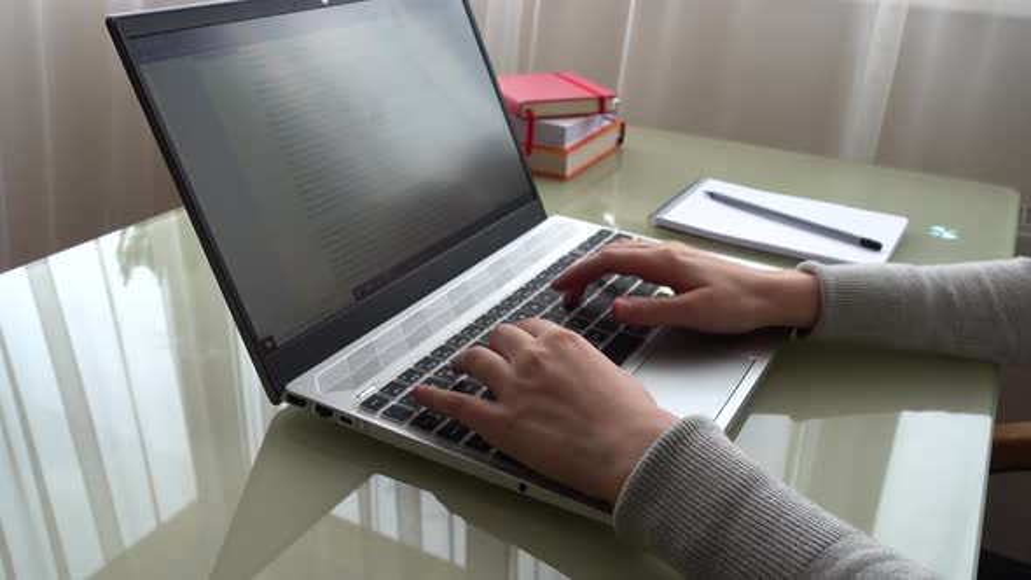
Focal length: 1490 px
What is the distance between the red book @ x=554, y=95 and the laptop keyboard @ x=511, y=313, measured point to point? [inches] About 15.4 inches apart.
What is the distance between point x=196, y=42 and point x=719, y=491, measured point to point? [inches] About 16.4 inches apart.
What is the distance between point x=802, y=53 and point x=970, y=56, measured point to point? [inches] About 7.2 inches apart.
Give the depth of the red book @ x=554, y=95 relative to the camera. [inches] Its depth is about 53.0 inches.
How much further from the camera does point x=802, y=53 appear to be than the laptop keyboard @ x=511, y=313? [inches] Estimated 25.2 inches.
